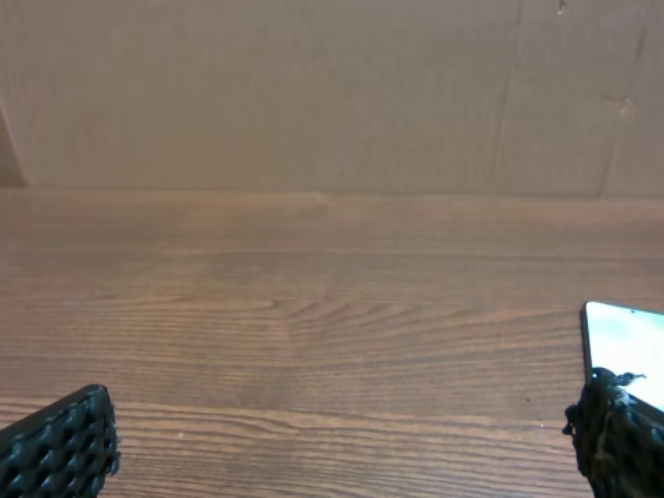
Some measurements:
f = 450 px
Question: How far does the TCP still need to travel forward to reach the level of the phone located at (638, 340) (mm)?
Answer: About 206 mm

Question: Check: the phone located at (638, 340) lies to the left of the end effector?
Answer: Nope

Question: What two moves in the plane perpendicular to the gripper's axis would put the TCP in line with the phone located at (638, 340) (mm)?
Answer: Right: 234 mm, down: 141 mm

